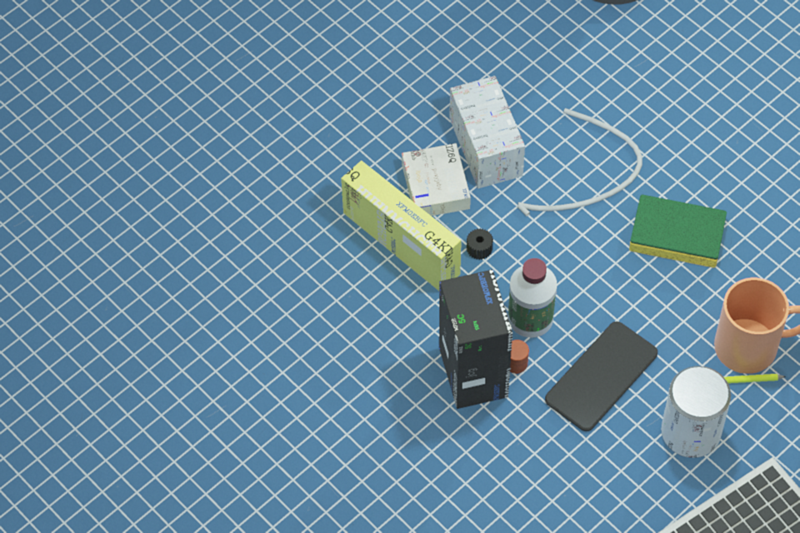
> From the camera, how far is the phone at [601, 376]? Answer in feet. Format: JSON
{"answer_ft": 8.9}
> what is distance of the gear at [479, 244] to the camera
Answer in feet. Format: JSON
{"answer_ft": 9.1}
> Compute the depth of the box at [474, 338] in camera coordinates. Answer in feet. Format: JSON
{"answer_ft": 8.4}
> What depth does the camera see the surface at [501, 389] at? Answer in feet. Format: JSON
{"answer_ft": 8.8}
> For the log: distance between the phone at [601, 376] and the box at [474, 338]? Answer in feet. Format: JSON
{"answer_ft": 0.8}
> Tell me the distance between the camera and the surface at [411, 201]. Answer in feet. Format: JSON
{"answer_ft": 9.0}
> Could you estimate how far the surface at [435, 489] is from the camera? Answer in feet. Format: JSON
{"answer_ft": 8.7}
